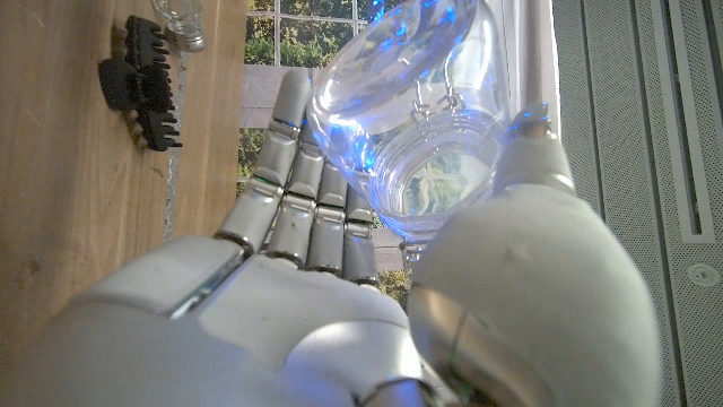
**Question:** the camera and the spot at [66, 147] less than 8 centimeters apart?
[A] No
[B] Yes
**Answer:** A

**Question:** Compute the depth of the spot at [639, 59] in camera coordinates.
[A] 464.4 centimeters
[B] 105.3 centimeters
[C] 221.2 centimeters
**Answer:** B

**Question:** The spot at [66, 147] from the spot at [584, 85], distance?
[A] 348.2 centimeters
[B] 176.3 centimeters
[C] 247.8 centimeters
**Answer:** B

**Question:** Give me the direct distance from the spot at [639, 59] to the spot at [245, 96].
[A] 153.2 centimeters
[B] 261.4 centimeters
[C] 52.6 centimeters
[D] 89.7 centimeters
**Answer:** A

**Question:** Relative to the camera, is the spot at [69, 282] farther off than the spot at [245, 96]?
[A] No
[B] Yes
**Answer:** A

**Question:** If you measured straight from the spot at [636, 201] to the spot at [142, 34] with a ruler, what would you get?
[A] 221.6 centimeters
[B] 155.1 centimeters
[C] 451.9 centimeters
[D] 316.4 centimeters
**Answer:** B

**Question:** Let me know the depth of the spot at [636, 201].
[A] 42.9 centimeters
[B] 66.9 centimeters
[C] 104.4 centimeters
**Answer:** C

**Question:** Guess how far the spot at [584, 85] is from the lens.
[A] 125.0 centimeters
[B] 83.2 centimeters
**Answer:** A

